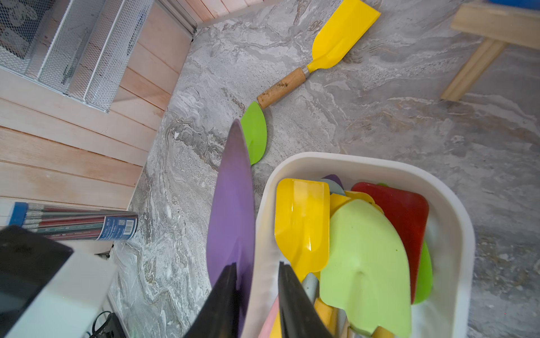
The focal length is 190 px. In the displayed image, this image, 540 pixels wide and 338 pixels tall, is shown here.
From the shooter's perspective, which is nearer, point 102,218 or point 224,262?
point 224,262

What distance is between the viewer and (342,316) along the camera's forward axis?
0.19 meters

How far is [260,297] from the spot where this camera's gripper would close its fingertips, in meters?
0.14

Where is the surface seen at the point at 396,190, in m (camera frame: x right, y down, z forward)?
(0.130, 0.021, 0.177)

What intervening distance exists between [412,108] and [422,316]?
191mm

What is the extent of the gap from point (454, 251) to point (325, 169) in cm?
11.4

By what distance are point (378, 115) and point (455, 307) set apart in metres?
0.18

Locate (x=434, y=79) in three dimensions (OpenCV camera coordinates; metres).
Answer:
(0.194, -0.089, 0.208)

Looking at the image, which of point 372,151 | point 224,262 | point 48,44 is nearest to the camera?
point 224,262

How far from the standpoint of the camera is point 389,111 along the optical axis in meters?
0.22

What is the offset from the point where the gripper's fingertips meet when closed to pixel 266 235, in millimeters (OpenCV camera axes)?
(8, 22, 121)

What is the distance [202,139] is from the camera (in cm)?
41.1

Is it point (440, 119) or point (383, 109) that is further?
point (383, 109)

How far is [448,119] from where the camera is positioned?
19.3cm

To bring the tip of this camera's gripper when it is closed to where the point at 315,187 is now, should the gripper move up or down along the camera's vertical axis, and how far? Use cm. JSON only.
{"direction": "up", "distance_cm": 3.1}

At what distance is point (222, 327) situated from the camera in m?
0.06

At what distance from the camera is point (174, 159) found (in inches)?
17.89

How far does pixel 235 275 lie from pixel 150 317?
1.335 ft

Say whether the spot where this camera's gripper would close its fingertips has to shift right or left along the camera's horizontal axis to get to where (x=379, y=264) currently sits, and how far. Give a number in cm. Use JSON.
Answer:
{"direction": "right", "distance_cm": 10.1}

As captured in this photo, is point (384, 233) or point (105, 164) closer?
point (384, 233)

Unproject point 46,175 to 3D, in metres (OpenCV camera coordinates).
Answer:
(-0.511, 0.021, 0.453)

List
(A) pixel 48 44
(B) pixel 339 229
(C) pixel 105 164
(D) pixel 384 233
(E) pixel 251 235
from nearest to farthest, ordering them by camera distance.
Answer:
(E) pixel 251 235 → (D) pixel 384 233 → (B) pixel 339 229 → (A) pixel 48 44 → (C) pixel 105 164

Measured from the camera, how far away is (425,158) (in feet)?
0.64

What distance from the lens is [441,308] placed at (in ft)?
0.46

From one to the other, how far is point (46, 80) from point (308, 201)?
0.54 meters

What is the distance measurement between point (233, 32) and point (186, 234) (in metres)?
0.44

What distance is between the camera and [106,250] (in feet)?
1.88
